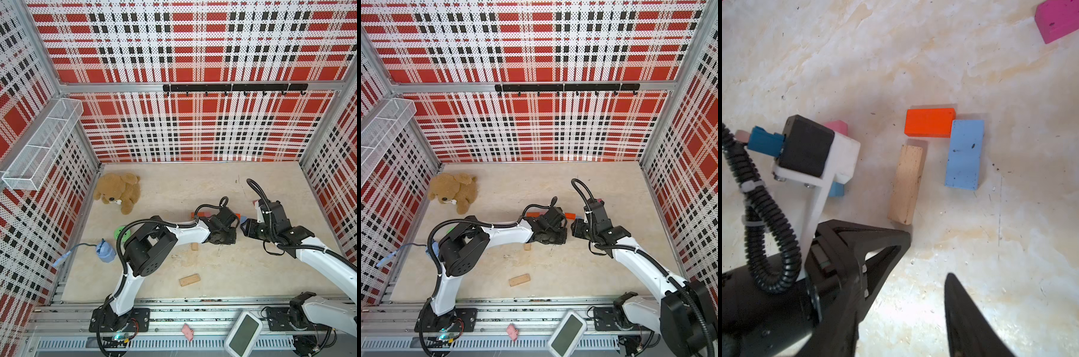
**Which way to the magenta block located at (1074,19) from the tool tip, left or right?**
right

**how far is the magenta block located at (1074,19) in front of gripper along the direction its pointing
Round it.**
14 centimeters

